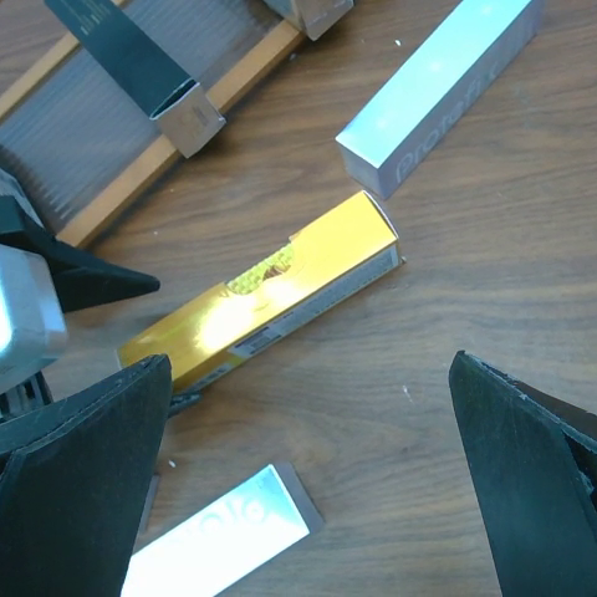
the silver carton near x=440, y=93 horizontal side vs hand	right
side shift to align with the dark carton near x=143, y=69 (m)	left: 0.115
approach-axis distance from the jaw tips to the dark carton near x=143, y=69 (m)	0.253
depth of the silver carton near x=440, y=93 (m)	0.307
